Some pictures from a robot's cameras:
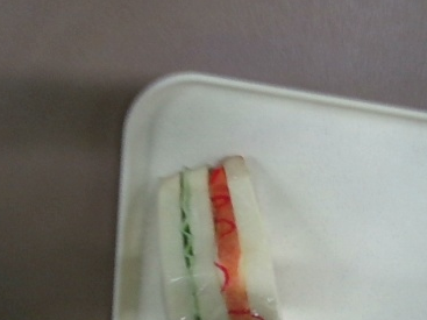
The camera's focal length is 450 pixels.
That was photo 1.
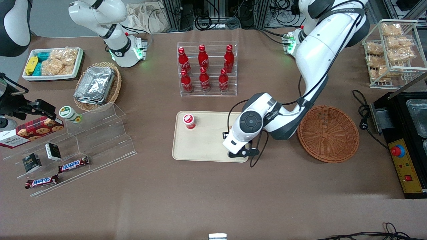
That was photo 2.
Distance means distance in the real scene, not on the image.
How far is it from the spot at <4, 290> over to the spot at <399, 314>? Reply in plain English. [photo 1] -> I get 21.0 centimeters.
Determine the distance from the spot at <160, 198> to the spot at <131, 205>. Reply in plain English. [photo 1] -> approx 1.7 centimeters
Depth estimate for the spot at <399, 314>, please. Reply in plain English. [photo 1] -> 23.6 centimeters from the camera.
